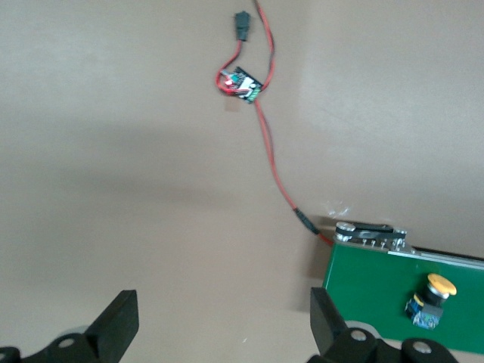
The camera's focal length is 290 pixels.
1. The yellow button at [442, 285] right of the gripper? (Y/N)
Y
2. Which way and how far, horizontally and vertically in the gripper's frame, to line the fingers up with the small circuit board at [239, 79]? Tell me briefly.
Move 0.2 centimeters to the right and 19.5 centimeters up.
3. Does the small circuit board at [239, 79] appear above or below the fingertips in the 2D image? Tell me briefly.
In the 2D image, the small circuit board at [239, 79] is above the fingertips.
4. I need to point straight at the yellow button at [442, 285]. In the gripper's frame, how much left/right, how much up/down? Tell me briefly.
You'd move 30.9 centimeters to the right and 11.3 centimeters down.
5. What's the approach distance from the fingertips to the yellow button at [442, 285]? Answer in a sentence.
Along where the gripper points, the separation between its tips and the yellow button at [442, 285] is 26.5 centimeters.
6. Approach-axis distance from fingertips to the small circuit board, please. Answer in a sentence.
The axial distance from the jaws to the small circuit board is 29.4 centimeters.
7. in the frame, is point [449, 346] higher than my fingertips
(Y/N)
N.
